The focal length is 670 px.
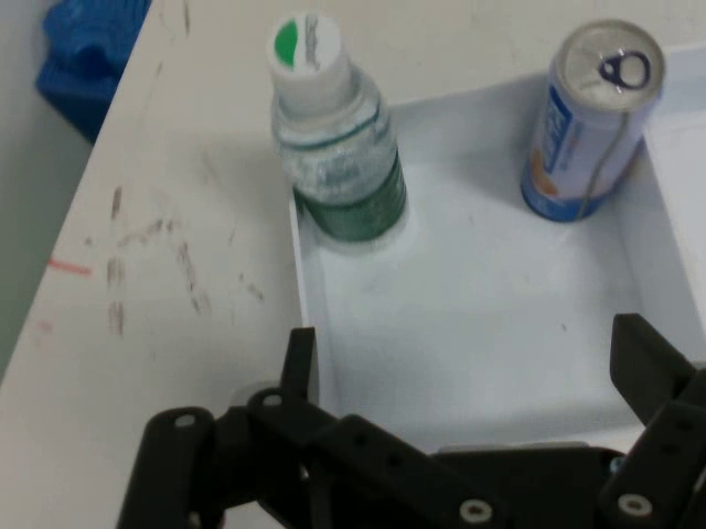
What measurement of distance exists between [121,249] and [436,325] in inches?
8.69

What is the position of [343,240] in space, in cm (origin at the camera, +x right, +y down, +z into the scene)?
(-0.6, -1.4, 41.1)

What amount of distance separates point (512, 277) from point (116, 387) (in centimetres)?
26.1

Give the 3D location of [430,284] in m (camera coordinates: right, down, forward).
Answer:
(0.049, 0.013, 0.421)

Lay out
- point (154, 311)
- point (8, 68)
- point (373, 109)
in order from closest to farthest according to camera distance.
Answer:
point (373, 109)
point (154, 311)
point (8, 68)

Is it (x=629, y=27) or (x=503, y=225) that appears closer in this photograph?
(x=629, y=27)

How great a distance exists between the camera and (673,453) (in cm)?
10.5

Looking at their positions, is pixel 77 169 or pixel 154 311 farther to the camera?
pixel 77 169

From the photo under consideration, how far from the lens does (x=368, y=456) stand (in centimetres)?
10.8

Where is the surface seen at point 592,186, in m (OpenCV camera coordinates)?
(0.134, -0.043, 0.376)

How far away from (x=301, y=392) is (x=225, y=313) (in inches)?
11.84

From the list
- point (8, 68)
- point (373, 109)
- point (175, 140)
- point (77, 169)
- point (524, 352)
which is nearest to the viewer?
point (373, 109)

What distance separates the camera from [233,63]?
500 mm

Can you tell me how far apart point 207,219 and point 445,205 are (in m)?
0.162

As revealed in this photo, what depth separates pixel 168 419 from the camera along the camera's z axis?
130 mm

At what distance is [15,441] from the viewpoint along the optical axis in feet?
1.398

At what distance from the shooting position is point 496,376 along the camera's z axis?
1.305 feet

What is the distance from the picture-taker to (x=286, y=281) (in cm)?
43.9

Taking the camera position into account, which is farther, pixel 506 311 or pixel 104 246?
pixel 104 246

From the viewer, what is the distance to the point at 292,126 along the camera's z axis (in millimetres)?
292

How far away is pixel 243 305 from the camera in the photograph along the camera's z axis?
0.437 m

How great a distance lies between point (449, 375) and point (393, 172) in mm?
131

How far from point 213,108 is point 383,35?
135 millimetres
